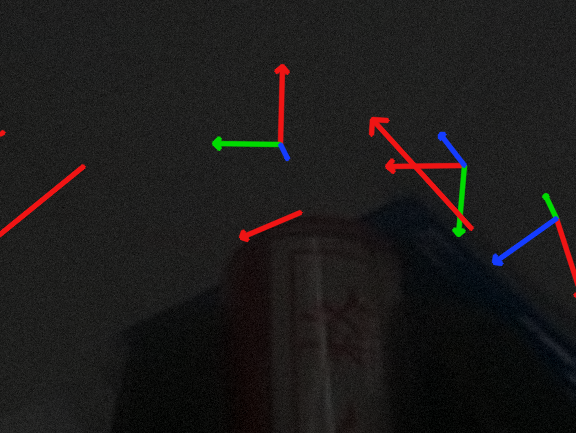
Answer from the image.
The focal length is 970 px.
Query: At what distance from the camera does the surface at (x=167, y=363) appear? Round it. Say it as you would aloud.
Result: Nine centimetres.
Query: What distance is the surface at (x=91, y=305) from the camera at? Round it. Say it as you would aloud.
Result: Twenty-five centimetres.
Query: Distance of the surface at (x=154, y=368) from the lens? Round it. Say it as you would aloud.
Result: Nine centimetres.
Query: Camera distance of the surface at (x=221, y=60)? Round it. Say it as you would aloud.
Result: Thirty-two centimetres.
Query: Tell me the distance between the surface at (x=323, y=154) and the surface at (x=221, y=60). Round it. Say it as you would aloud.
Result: Six centimetres.
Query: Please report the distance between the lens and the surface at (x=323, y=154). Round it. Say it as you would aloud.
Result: Twenty-nine centimetres.
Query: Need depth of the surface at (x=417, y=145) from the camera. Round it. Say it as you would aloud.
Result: Twenty-nine centimetres.
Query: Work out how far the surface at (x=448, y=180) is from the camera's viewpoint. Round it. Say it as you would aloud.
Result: Twenty-eight centimetres.
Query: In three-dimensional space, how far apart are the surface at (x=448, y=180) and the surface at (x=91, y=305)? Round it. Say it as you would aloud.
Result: Eleven centimetres.
